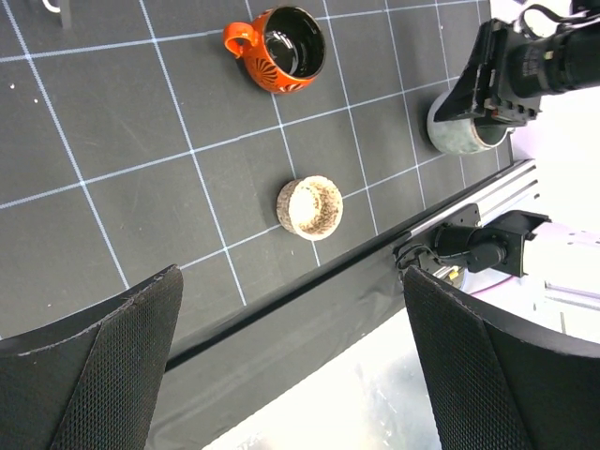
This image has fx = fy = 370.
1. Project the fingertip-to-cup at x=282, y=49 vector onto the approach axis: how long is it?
approximately 0.318 metres
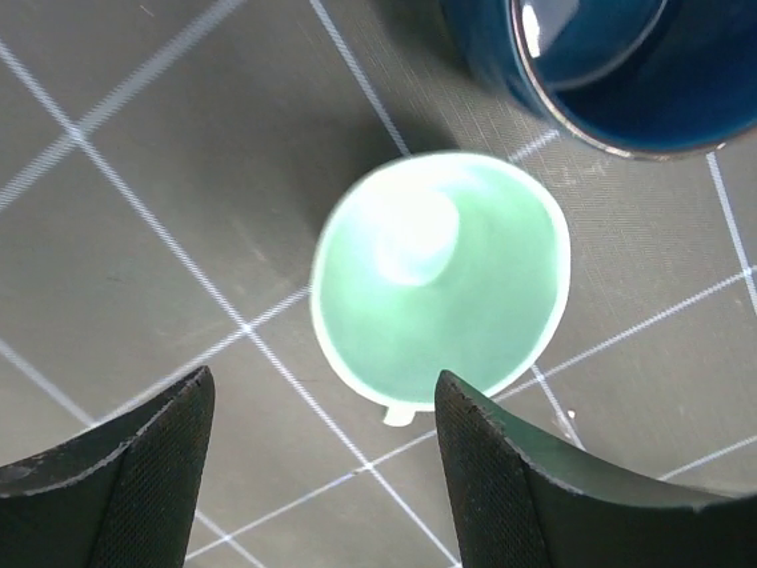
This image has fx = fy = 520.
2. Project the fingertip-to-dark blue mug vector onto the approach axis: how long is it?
approximately 0.101 metres
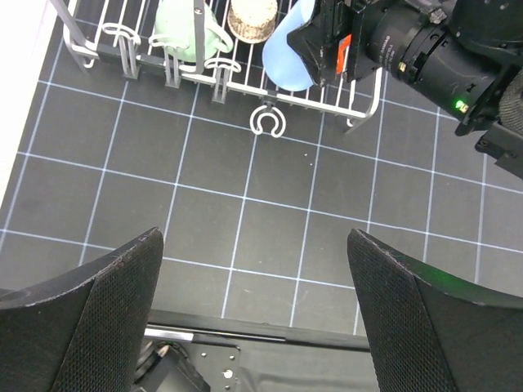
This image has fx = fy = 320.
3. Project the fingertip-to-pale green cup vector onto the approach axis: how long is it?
approximately 0.349 metres
